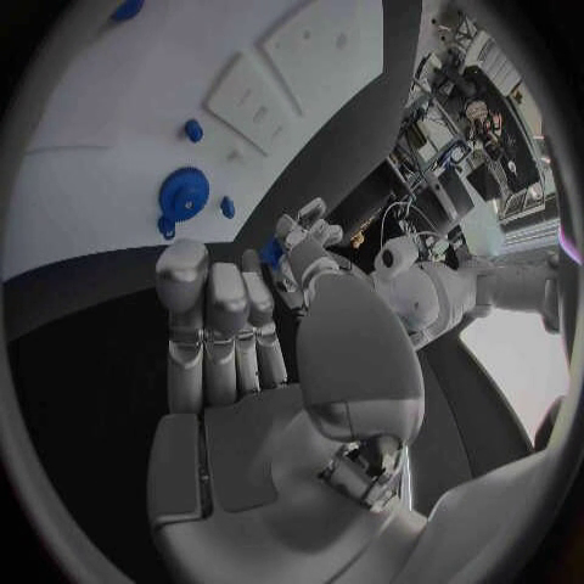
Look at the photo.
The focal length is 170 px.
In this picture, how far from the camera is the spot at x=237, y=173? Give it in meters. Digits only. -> 0.195
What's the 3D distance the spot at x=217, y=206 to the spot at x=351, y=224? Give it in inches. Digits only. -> 50.0
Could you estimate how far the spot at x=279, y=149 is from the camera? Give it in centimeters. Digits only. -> 20.2
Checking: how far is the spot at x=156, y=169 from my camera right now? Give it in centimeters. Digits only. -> 11.2
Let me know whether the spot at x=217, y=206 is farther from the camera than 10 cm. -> yes
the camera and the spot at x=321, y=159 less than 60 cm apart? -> yes
